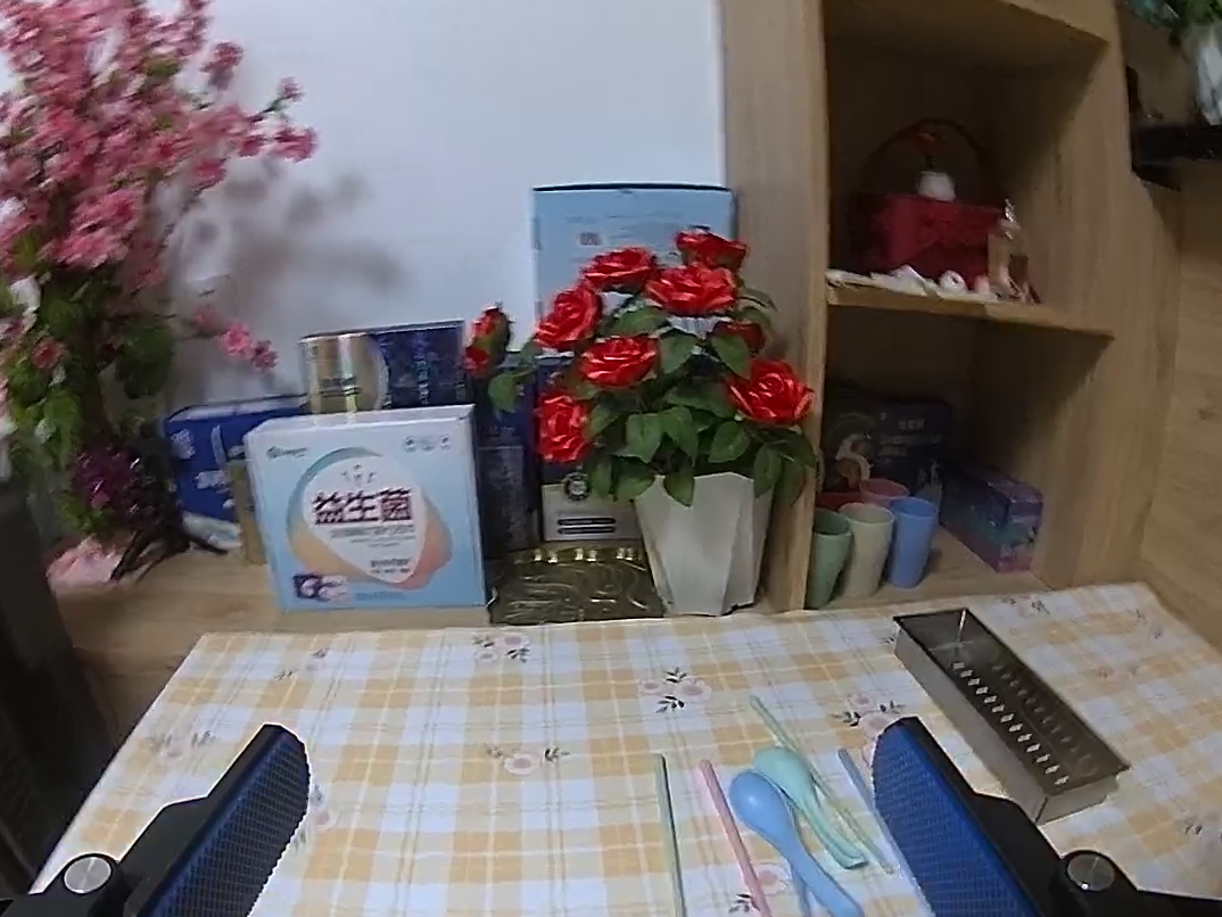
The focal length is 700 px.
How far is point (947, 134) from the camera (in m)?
0.813
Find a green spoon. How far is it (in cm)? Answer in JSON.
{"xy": [776, 762], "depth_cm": 50.5}
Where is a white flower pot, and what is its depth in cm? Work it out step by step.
Position in the image: (707, 546)
Edge pixels: (648, 552), (763, 539)
Apparent size = sqrt((763 - 648)^2 + (552 - 539)^2) = 116 px
Physical size: about 12.9 cm
Depth = focal length * physical size / apparent size = 700 * 12.9 / 116 = 77.8 cm
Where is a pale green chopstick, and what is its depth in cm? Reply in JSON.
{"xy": [662, 783], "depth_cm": 51.3}
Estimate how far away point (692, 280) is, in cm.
58.1
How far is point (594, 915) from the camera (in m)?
0.397
